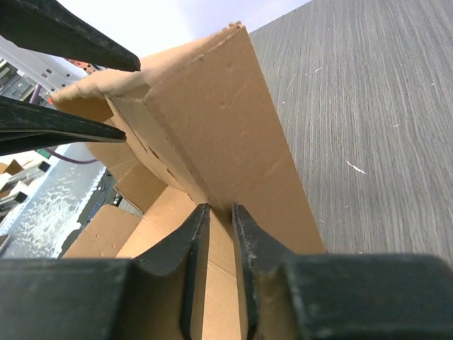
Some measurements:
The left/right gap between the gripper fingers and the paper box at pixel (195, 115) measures 0.4 inches to the left.
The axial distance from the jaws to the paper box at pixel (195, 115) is 0.7 inches.
